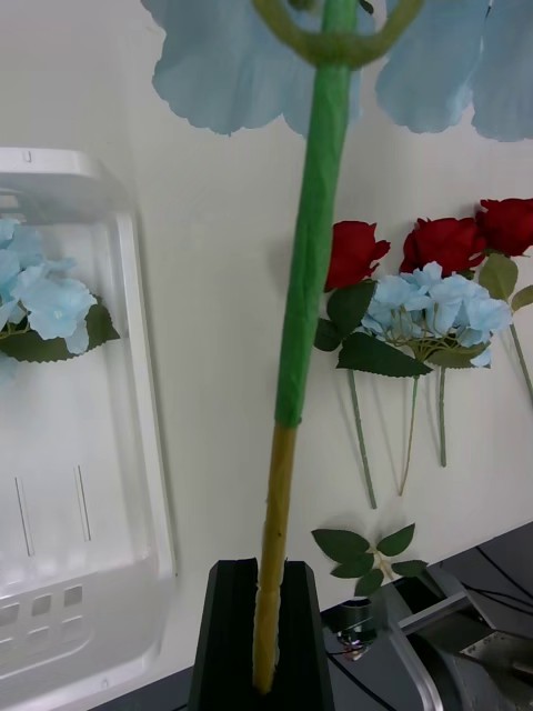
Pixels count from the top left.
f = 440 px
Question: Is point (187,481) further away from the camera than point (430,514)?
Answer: no

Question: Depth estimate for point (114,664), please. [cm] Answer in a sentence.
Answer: It's about 31 cm away.

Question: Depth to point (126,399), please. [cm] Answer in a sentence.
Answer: I'd say 40 cm.

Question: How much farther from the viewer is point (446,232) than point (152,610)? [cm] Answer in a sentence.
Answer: Point (446,232) is farther by 10 cm.

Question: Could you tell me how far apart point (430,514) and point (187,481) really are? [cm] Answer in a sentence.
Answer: It comes to 33 cm.

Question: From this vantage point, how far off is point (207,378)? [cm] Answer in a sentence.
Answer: It's about 44 cm away.

